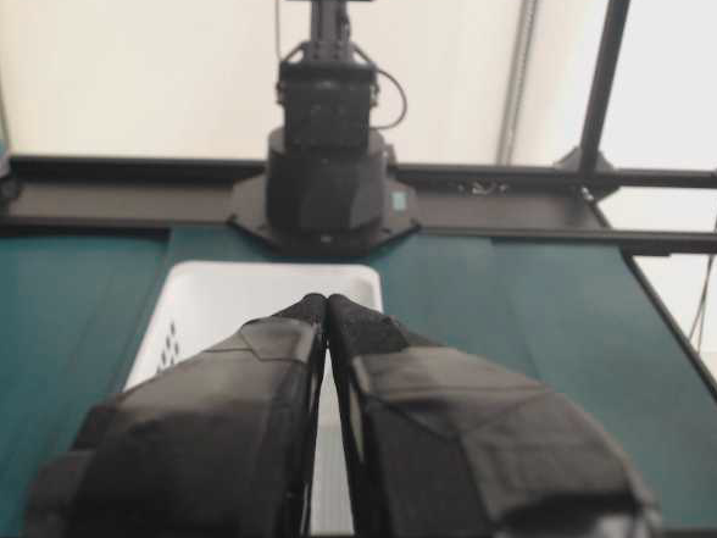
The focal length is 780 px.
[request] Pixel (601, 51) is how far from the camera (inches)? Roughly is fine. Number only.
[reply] 33
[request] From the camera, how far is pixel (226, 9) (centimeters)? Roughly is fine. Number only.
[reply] 116
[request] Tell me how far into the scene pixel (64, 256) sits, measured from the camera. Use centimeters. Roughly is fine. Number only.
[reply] 71
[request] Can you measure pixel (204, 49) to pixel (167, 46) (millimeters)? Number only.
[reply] 56
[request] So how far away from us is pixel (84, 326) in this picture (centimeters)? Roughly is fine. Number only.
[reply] 61
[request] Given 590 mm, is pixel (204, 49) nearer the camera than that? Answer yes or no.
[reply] no
